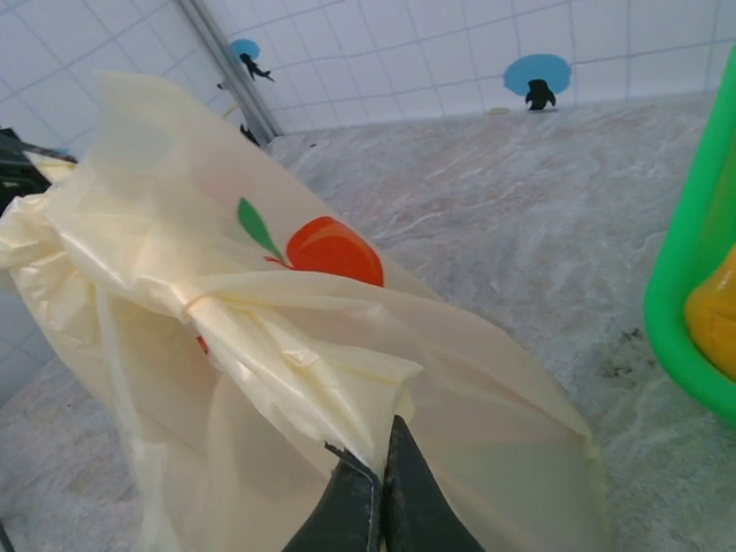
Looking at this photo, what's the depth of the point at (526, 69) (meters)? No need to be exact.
0.59 m.
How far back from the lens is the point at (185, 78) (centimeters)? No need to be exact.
82 cm.
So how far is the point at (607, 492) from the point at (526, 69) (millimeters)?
523 mm.
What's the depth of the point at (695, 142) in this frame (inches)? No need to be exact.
17 in.
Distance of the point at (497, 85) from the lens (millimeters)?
632 mm.
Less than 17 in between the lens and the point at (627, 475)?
Yes.
